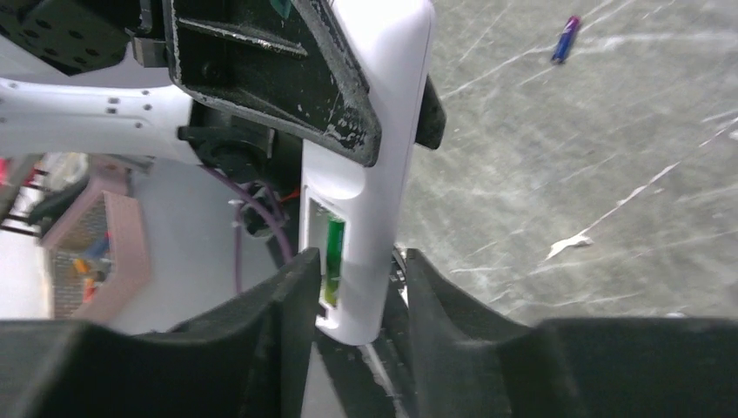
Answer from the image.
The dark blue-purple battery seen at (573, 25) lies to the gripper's right.
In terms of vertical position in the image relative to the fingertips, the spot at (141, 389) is further down.
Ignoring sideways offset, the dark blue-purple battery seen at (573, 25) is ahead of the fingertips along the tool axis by 26.2cm.
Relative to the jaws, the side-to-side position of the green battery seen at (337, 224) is 0.9cm left.
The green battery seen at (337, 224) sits 14.1cm from the camera.
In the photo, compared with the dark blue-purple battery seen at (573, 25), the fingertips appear lower.
